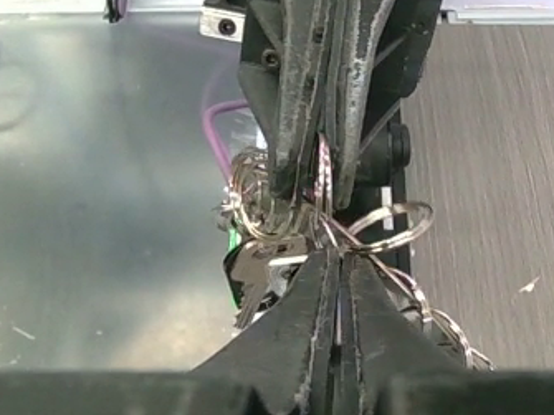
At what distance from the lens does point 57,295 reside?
56.8 cm

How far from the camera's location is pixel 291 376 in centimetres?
7.9

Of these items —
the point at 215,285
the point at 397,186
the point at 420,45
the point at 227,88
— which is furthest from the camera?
the point at 227,88

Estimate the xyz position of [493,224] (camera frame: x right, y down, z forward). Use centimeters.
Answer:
(19.5, 1.5, 56.7)

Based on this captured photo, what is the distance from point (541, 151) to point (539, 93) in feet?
0.245

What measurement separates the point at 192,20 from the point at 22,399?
73.1 centimetres

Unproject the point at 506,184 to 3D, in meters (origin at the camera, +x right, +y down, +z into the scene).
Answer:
(0.215, -0.022, 0.587)

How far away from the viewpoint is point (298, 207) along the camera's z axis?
0.156 metres

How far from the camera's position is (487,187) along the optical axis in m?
0.587

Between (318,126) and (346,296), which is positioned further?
(318,126)

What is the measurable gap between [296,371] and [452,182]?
540 mm

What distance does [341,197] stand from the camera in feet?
0.502

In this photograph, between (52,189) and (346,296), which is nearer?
(346,296)

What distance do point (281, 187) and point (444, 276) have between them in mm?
421

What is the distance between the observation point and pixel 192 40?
0.713 m

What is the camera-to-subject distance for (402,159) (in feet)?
1.547

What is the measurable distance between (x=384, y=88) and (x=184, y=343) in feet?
1.215

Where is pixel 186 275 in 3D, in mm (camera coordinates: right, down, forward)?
(-76, 58, 567)

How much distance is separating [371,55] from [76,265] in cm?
47.3

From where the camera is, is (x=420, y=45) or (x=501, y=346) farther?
(x=501, y=346)

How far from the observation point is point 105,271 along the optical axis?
57.6 centimetres

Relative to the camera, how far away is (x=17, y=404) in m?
0.035

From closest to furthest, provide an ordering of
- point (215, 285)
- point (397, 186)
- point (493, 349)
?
1. point (493, 349)
2. point (215, 285)
3. point (397, 186)
